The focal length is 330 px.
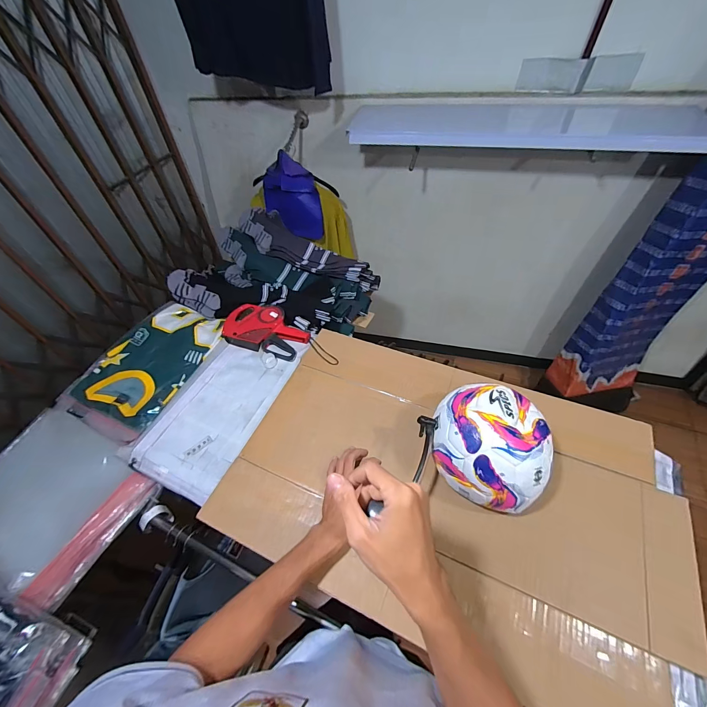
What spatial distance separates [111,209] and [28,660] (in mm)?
1836

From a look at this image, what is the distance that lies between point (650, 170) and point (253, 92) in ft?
5.664

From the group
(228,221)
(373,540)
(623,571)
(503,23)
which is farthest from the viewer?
(228,221)

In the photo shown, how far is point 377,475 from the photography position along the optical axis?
330mm

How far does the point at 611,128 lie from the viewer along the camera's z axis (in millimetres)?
1273

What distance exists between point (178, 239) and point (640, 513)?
239.6 cm

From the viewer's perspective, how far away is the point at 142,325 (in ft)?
3.100

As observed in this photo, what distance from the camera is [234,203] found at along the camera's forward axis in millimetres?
1793

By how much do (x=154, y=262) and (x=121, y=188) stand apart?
397 mm

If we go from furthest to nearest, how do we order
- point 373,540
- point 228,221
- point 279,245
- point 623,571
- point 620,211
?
point 228,221, point 620,211, point 279,245, point 623,571, point 373,540

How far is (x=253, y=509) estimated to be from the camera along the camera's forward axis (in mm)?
612

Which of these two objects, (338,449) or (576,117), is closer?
(338,449)

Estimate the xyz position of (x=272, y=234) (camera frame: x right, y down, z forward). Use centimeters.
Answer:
(-28.6, -42.2, 115.8)

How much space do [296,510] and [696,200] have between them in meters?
1.569

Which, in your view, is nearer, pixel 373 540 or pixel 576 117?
pixel 373 540

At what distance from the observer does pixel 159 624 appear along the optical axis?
2.547 ft

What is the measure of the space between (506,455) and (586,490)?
231mm

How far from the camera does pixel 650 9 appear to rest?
3.824ft

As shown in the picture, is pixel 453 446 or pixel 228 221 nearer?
pixel 453 446

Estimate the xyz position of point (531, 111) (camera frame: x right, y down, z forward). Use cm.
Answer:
(71.2, -96.7, 130.9)

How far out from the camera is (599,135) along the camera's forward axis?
51.32 inches

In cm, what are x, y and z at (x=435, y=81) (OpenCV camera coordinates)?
(36.1, -119.4, 143.8)

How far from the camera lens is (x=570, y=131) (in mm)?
1321
